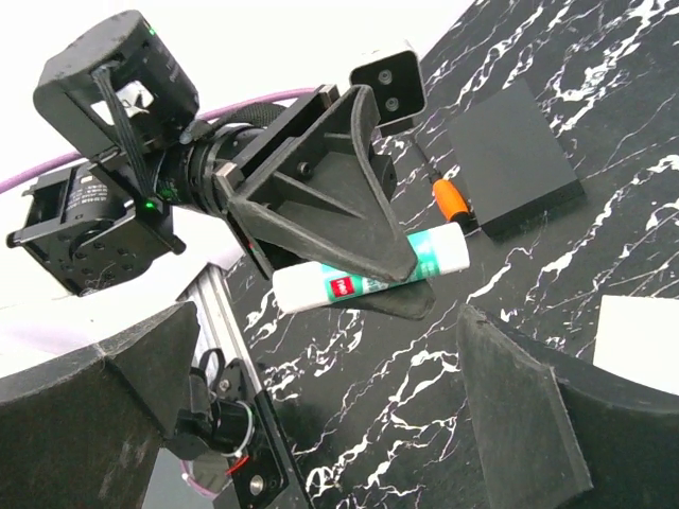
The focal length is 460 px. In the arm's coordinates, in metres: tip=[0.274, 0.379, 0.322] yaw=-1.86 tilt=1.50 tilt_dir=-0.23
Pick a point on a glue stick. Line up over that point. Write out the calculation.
Glue stick: pixel (312, 285)
Where the gripper would land: (576, 458)
Error right in the picture ≈ -0.023 m
Error up in the picture ≈ 0.030 m
Picture right, in the arm's axes = (cos(yaw), sin(yaw)) = (cos(-1.86), sin(-1.86)) = (-0.285, -0.958)
Picture up, in the arm's axes = (-sin(yaw), cos(yaw)) = (0.958, -0.285)
Move = error right * picture right + error up * picture up = -0.023 * (-0.285, -0.958) + 0.030 * (0.958, -0.285) = (0.035, 0.013) m
Goal = tip + move = (0.274, 0.379) + (0.035, 0.013) = (0.309, 0.392) m
Length of the move = sqrt(0.035^2 + 0.013^2) = 0.037 m
Already lined up (within 0.02 m)? 0.037 >= 0.02, so no
